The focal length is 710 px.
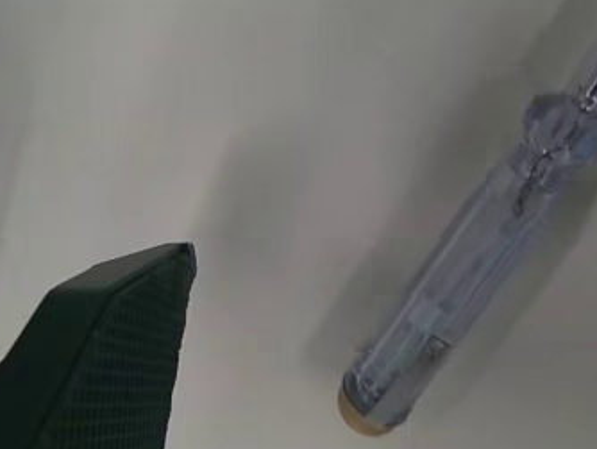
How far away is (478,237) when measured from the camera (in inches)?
3.87

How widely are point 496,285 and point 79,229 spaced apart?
6.7 centimetres

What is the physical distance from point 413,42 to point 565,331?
0.156ft

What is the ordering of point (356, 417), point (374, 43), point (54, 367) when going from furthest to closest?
point (356, 417) > point (374, 43) > point (54, 367)

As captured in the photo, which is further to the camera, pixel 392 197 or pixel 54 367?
pixel 392 197

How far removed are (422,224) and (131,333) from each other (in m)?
0.046

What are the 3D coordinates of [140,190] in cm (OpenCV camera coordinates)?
(-2.4, -0.5, 11.2)

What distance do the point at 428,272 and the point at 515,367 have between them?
0.067 ft

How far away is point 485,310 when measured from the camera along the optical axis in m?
0.107

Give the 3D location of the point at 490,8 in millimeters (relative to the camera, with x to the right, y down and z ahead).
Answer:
(25, -28, 89)

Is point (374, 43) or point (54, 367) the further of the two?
point (374, 43)

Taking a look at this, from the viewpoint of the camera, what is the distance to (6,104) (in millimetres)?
110

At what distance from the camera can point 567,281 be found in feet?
0.323

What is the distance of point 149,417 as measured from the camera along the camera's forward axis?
85 mm

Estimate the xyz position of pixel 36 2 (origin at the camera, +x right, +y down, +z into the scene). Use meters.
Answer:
(-0.037, -0.031, 0.102)

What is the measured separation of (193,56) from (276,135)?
1.6 centimetres

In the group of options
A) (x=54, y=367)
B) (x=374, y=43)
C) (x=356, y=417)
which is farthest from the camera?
(x=356, y=417)

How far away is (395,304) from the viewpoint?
110 millimetres

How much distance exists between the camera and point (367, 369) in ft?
0.366

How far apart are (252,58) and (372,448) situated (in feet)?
0.218

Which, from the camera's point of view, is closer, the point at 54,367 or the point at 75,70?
the point at 54,367

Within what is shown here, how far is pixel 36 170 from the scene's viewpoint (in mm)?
115

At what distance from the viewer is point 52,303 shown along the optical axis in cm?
7.5
